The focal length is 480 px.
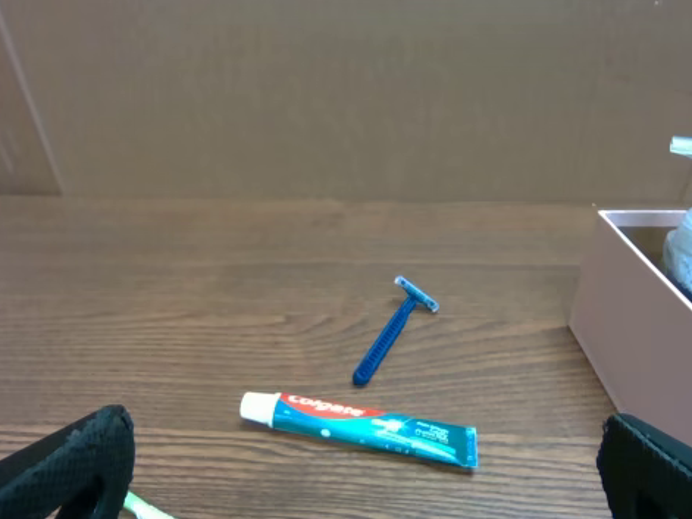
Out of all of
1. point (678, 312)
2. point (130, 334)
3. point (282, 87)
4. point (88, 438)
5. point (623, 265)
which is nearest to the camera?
point (88, 438)

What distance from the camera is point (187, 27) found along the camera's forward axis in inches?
20.81

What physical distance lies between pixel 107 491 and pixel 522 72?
0.556 meters

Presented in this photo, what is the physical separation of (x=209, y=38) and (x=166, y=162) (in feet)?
0.536

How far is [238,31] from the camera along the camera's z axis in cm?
52.7

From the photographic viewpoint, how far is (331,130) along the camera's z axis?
0.574 m

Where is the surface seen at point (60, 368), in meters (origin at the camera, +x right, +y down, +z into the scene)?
(-0.208, 0.080, 0.358)

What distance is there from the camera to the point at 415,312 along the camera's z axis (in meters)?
0.404

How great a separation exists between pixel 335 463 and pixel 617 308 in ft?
0.669

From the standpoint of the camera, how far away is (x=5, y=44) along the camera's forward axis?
1.824 feet

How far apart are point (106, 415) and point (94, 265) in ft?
1.480

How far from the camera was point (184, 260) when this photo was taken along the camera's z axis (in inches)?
19.41

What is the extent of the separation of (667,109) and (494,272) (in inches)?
11.96

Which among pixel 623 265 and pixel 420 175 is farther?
pixel 420 175

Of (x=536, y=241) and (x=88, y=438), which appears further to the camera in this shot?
(x=536, y=241)

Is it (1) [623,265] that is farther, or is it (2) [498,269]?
(2) [498,269]

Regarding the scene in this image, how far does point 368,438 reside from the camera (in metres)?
0.277

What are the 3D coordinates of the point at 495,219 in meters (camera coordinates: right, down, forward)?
(0.177, -0.047, 0.555)

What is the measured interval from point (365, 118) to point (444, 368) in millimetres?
333

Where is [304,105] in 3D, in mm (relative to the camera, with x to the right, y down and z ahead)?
(-47, -180, 562)

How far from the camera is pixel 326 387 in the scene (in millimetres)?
332

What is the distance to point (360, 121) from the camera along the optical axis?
566mm

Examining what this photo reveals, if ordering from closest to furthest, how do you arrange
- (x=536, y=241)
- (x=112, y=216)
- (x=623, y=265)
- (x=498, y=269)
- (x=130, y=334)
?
(x=623, y=265), (x=130, y=334), (x=498, y=269), (x=536, y=241), (x=112, y=216)
